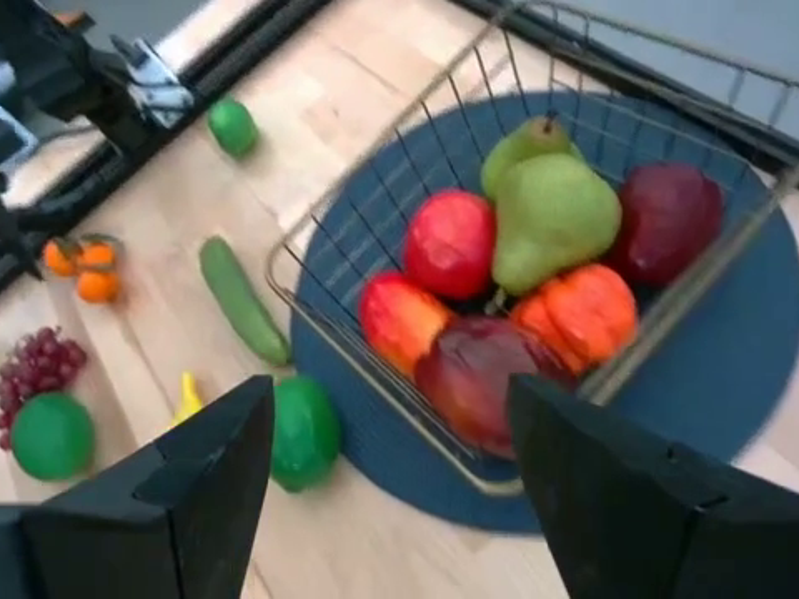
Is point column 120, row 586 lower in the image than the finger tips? yes
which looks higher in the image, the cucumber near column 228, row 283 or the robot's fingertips the cucumber near column 228, row 283
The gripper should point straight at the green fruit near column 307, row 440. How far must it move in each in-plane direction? left 3 centimeters / down 17 centimeters
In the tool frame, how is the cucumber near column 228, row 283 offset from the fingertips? left 11 centimeters / down 10 centimeters / forward 38 centimeters
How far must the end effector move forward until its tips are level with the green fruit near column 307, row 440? 23 centimeters
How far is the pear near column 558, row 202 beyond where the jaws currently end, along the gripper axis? 24 centimeters
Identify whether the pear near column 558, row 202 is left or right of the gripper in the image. right
